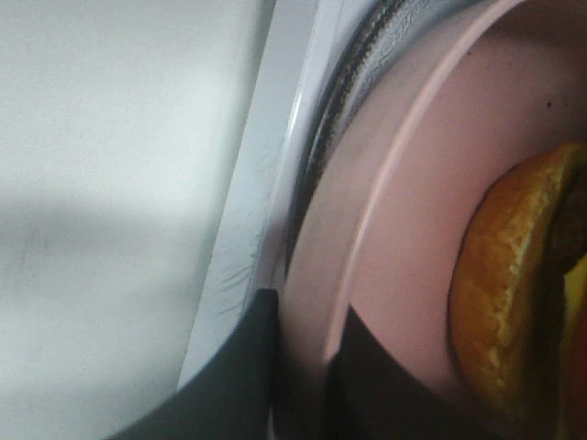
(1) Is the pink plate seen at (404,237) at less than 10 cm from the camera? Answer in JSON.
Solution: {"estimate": false}
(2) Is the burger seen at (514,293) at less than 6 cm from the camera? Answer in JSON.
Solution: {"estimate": false}
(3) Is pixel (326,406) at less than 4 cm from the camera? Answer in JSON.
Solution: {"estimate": false}
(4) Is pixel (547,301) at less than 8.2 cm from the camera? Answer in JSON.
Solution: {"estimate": false}
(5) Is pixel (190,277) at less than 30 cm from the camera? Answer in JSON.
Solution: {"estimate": true}
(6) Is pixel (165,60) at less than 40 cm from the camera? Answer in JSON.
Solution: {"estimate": true}
